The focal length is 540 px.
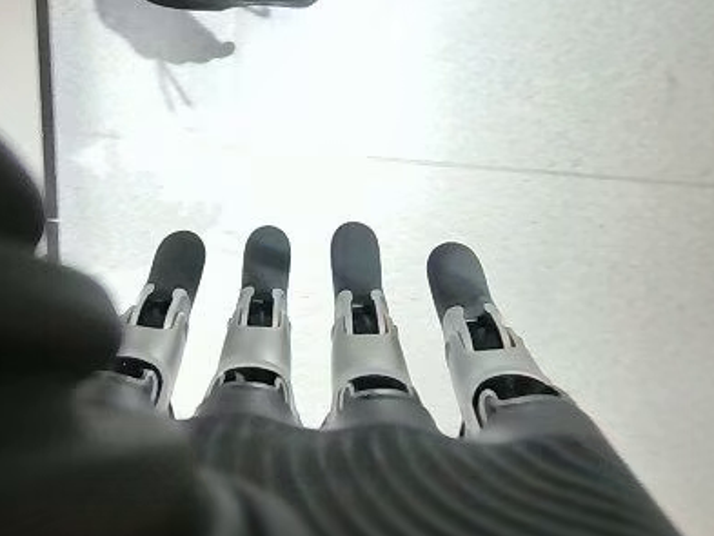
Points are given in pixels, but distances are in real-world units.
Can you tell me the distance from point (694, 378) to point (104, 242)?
672 mm

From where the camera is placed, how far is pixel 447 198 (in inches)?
22.98

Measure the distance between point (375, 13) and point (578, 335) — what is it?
0.411m

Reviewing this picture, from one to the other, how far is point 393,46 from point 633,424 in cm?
51.1

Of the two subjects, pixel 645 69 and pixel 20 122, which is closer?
pixel 20 122

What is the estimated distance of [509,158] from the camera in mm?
584

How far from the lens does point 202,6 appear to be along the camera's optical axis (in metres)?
0.463

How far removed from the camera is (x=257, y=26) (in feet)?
1.618

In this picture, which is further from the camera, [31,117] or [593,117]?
[593,117]

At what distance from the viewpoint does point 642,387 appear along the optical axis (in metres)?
0.685

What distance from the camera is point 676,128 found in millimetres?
606

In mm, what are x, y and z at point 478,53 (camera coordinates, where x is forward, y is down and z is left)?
(547, -209, -116)

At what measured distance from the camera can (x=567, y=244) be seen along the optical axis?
24.49 inches

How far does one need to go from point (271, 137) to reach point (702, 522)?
70.5 cm

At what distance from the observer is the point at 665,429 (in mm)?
706

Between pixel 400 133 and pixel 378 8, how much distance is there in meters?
0.120

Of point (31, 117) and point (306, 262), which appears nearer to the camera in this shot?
point (31, 117)

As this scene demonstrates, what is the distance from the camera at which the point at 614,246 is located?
0.631 meters

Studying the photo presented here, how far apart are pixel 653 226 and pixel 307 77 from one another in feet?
1.301

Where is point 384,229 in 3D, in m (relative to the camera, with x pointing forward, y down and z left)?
(0.580, -0.041, -0.027)

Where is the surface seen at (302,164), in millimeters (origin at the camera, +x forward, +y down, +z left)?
(542, -105, 55)
